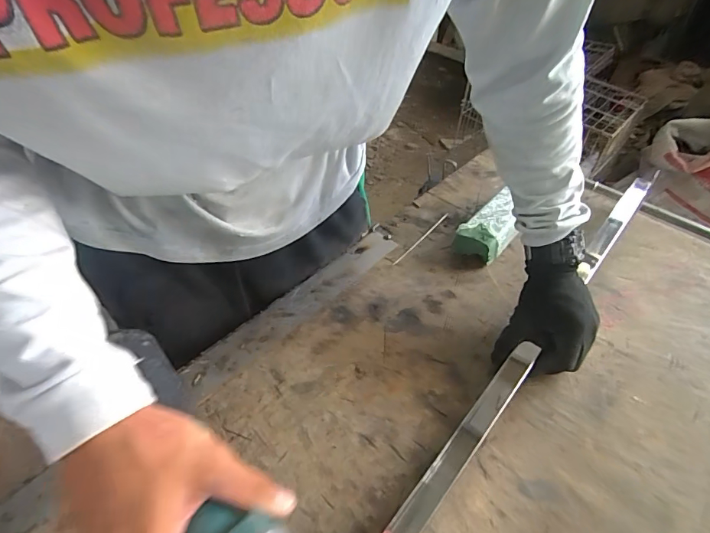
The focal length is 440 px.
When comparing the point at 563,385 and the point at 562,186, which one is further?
the point at 563,385

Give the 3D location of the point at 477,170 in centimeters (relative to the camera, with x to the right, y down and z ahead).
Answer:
(22.5, -17.4, 78.0)

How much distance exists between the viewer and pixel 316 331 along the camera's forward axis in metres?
0.542

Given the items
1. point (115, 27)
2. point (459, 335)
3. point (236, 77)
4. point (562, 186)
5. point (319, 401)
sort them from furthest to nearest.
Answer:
point (459, 335)
point (319, 401)
point (562, 186)
point (236, 77)
point (115, 27)

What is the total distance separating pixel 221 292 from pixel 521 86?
38.9 cm

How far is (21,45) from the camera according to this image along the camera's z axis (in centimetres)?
21.4

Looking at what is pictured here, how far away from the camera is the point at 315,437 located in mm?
449

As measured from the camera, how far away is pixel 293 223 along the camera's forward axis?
492 millimetres

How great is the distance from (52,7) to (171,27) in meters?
0.047

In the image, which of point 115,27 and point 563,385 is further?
point 563,385

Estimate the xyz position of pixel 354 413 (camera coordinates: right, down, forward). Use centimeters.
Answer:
(0.1, 15.5, 46.5)

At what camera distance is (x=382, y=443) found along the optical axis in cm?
44.6

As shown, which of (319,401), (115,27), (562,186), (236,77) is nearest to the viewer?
(115,27)

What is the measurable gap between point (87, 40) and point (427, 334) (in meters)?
0.420

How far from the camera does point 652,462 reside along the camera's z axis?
416mm

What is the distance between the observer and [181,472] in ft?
0.905

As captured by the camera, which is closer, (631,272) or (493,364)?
(493,364)

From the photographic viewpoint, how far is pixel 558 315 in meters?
0.463

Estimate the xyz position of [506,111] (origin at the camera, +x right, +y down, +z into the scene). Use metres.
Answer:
(0.147, -0.149, 0.411)

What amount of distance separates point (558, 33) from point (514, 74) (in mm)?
49

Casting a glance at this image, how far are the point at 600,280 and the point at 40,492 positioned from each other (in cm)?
67.2

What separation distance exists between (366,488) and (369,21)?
38.7 centimetres

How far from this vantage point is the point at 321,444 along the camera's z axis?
0.444m
